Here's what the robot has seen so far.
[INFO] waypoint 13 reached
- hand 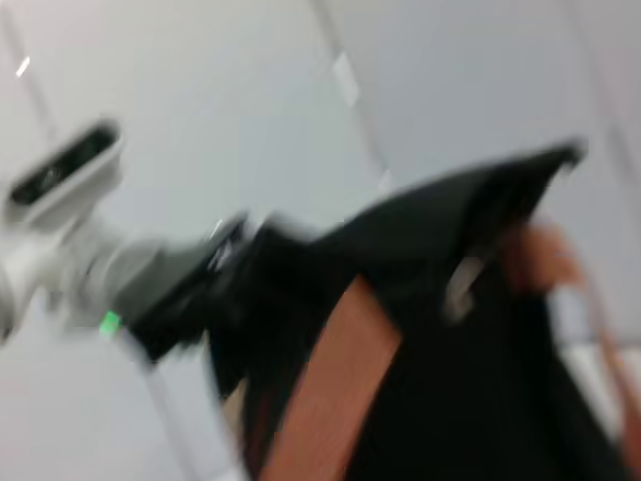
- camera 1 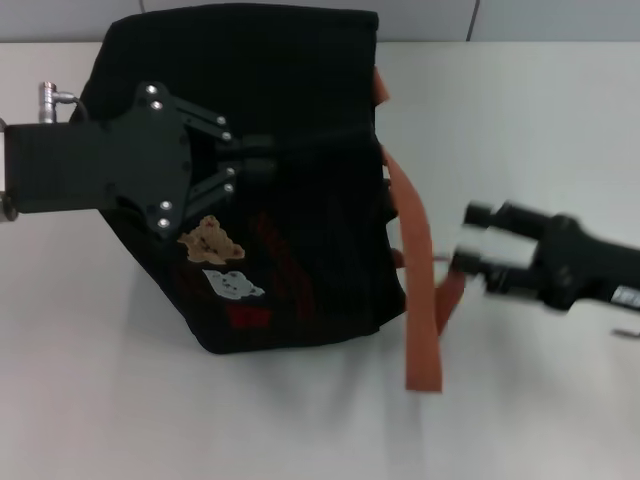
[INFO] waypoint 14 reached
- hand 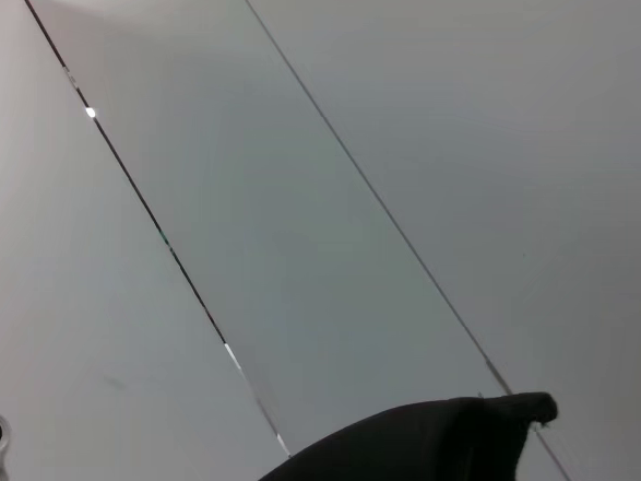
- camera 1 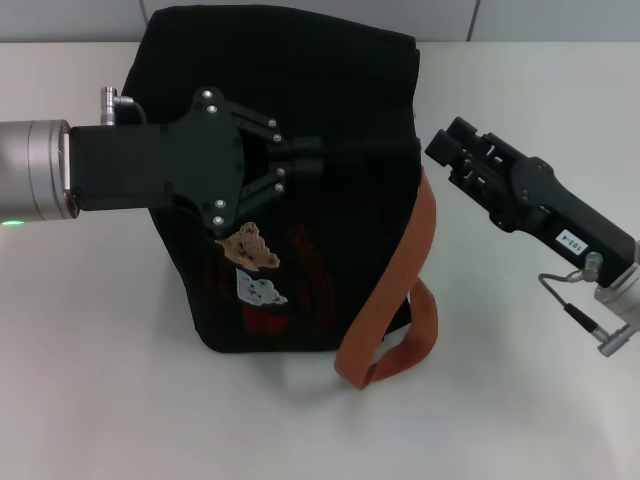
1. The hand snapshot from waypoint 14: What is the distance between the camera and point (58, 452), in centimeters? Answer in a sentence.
The camera is separated from point (58, 452) by 78.3cm.
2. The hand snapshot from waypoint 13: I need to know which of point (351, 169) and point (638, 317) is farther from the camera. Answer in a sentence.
Of the two, point (351, 169) and point (638, 317), the farther is point (351, 169).
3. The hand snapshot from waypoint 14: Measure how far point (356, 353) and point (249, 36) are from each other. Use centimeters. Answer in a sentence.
A string stretched from point (356, 353) to point (249, 36) would measure 36.0cm.
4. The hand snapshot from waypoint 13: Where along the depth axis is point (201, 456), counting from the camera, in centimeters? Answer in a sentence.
Point (201, 456) is at a depth of 87.5cm.
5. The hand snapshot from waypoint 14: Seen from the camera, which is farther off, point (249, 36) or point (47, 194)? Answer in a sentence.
Of point (249, 36) and point (47, 194), the one with the larger depth is point (47, 194).
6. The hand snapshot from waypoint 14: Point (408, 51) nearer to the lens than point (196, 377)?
Yes
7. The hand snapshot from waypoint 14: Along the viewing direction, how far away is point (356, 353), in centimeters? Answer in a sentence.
The distance from the camera to point (356, 353) is 72.5cm.
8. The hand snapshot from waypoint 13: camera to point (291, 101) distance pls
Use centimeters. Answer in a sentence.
From where the picture was taken, point (291, 101) is about 91.2cm away.
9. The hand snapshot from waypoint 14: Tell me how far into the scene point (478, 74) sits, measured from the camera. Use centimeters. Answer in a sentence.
Point (478, 74) lies at roughly 54.3cm from the camera.
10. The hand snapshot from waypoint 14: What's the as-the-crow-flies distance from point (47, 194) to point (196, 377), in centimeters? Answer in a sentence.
From point (47, 194) to point (196, 377) it is 31.8cm.
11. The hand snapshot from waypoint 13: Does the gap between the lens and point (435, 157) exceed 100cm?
No
